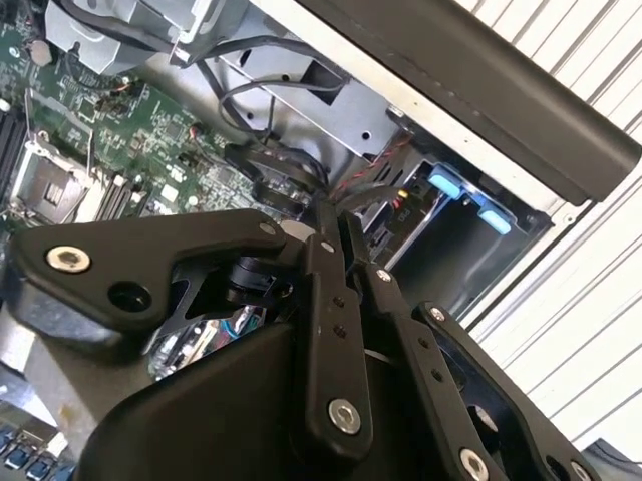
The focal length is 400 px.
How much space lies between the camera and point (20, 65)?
34.6 cm

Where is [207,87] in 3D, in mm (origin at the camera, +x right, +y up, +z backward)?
(-98, 131, -344)

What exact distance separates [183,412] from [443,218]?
1.002ft

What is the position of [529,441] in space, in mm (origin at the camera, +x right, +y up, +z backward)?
(45, -43, -84)

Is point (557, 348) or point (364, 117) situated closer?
point (364, 117)

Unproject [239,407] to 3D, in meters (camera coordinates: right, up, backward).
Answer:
(-0.013, -0.028, -0.066)

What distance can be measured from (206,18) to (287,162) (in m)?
0.157

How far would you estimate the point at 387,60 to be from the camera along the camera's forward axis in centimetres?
17.3

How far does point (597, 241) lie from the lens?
0.341 meters

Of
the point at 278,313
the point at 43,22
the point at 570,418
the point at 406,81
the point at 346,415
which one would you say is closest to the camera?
the point at 346,415

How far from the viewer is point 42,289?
63 millimetres

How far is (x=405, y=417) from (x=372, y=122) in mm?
202

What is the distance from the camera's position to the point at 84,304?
6.4 cm

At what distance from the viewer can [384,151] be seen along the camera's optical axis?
0.832 feet

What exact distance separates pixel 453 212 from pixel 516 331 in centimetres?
14.9

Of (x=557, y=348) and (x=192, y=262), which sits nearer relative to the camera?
(x=192, y=262)

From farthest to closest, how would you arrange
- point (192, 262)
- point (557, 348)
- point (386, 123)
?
point (557, 348)
point (386, 123)
point (192, 262)

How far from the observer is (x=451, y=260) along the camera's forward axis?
27.4cm

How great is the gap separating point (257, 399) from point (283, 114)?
30.4cm

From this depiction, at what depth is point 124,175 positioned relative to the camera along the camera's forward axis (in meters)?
0.362

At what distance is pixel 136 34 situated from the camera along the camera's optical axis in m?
0.214

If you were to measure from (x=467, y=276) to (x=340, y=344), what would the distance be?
18.1 cm

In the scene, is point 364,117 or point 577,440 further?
point 577,440
